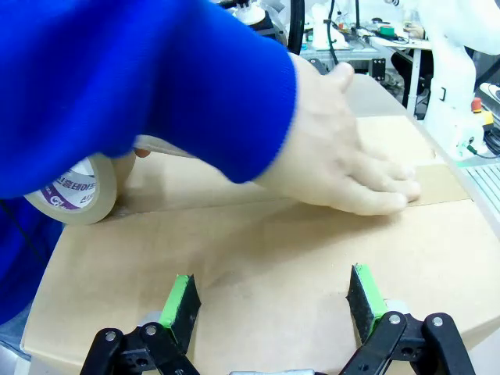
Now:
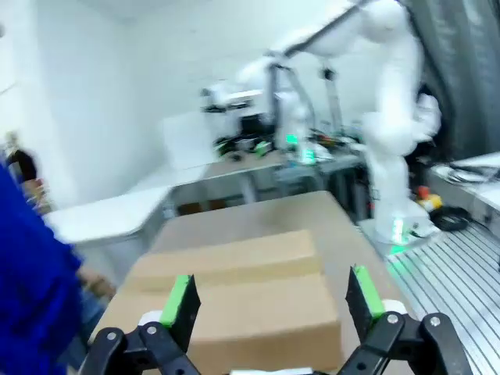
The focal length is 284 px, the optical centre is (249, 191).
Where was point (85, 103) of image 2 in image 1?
out of view
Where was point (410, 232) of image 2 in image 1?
[466, 146]
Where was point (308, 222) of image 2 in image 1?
[360, 109]
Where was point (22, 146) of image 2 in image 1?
out of view
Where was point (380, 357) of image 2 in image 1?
on the gripper
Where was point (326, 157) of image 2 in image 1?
[343, 45]
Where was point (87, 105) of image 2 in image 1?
out of view
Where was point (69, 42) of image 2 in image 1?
out of view
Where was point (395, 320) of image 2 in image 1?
on the gripper
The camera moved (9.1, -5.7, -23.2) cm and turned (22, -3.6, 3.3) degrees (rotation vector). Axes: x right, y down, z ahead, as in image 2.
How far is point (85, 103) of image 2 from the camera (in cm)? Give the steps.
In image 1: out of view, so can't triangulate
Depth by eye ~ 186.5 cm
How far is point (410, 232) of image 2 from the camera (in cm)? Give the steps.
In image 1: (466, 146)
Lens distortion: too large to triangulate
Depth by eye ~ 77.2 cm
